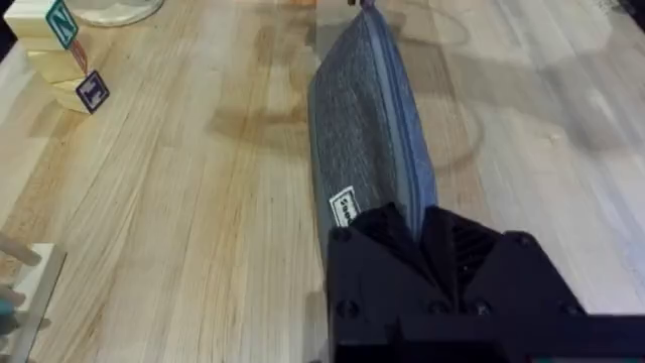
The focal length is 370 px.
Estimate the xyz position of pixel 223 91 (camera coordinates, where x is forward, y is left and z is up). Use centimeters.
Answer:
(35.2, 9.3, 9.0)

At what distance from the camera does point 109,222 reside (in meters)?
0.273

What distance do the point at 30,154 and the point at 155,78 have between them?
0.412ft

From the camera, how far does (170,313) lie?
23.8 cm

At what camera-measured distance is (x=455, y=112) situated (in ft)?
1.132

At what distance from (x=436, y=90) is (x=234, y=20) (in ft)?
0.781

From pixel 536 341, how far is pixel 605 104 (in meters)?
0.372

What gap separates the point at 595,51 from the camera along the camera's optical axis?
1.319 ft

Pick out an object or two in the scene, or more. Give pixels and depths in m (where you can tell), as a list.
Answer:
- bag (368, 151)
- blocks (71, 61): 0.298 m

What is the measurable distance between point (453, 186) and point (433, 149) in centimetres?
3.9

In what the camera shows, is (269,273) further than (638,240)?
No

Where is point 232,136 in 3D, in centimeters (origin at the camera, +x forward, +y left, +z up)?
(32.1, 7.7, 4.3)

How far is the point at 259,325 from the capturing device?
9.26 inches

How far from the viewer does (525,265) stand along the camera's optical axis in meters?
0.119

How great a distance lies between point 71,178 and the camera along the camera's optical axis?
293mm

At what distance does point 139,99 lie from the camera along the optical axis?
1.126 feet

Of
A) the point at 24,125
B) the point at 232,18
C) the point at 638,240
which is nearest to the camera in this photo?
the point at 638,240

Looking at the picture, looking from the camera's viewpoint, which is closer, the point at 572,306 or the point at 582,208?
the point at 572,306
